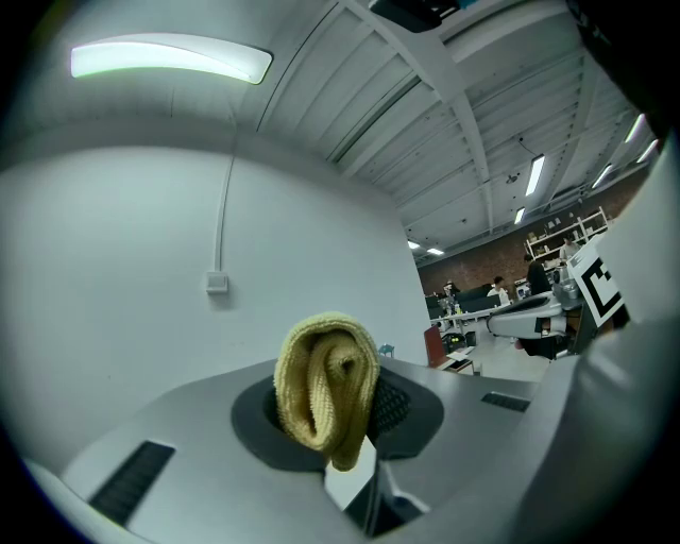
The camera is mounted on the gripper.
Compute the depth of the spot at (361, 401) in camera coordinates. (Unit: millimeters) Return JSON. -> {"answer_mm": 70}
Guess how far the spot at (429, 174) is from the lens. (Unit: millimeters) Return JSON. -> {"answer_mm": 1727}
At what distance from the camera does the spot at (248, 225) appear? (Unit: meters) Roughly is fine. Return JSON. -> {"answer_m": 0.72}
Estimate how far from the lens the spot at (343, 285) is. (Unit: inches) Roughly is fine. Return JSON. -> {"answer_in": 40}
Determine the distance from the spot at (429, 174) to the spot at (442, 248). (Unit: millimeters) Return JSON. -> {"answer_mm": 3751}
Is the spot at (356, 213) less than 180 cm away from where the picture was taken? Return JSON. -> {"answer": true}
